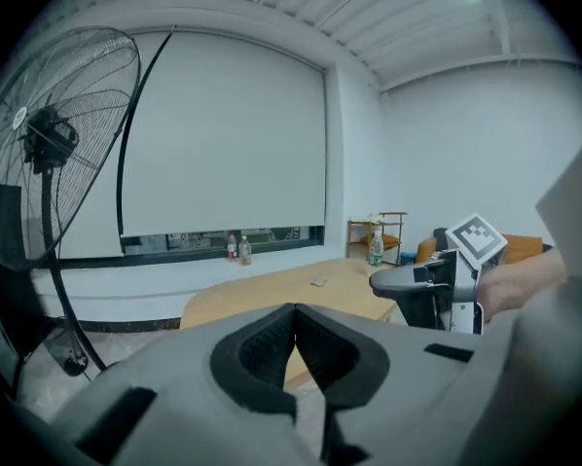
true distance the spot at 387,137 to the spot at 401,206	1.06 m
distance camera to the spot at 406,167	1.60 m
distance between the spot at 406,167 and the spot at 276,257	2.06 m
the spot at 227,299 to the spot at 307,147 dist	1.41 m
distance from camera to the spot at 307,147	1.31 m
